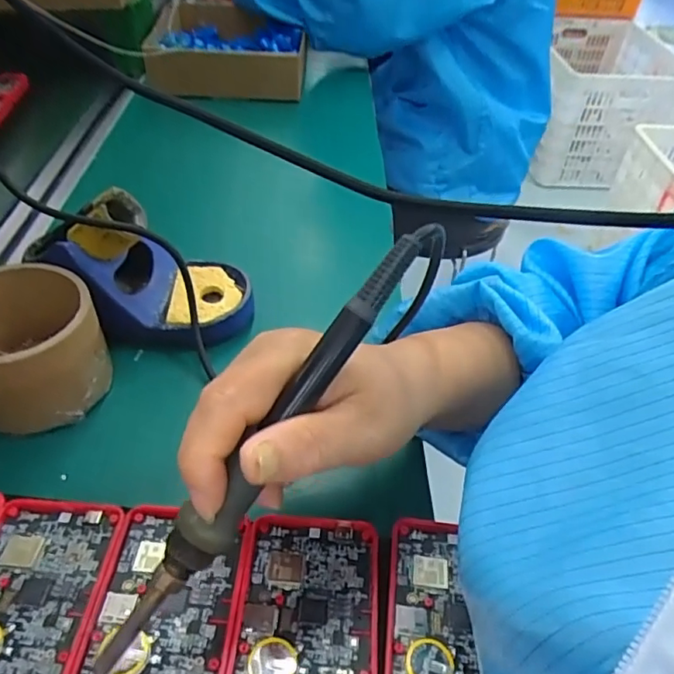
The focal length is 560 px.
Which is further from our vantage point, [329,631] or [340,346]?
[329,631]

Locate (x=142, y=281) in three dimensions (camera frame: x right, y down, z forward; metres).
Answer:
(-0.150, -0.043, 0.429)

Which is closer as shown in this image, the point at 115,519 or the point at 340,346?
the point at 340,346

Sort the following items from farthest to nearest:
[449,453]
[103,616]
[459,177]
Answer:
[459,177] → [449,453] → [103,616]

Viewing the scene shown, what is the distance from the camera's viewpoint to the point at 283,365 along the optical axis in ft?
0.686

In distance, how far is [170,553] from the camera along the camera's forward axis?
20.6cm

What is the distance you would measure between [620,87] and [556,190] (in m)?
0.376

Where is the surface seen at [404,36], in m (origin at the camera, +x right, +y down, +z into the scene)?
(0.093, -0.413, 0.765)

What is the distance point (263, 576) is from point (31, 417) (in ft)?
0.550

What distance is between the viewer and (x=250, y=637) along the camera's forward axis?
23.9cm

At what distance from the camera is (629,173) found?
1.574m

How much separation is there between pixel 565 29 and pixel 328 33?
2007mm

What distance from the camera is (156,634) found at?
23.9 centimetres

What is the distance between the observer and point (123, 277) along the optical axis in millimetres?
424

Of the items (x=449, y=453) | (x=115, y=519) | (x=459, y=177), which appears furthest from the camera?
(x=459, y=177)

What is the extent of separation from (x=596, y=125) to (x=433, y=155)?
137.2 cm

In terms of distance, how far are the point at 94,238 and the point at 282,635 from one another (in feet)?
0.838

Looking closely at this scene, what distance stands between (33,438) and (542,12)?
2.760 ft

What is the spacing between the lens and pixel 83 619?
0.243m

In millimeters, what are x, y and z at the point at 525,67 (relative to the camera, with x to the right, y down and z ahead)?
(284, -405, 837)

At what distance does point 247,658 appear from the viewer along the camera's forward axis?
0.234m

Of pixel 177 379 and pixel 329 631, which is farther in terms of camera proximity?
pixel 177 379

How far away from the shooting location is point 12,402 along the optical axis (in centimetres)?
31.0
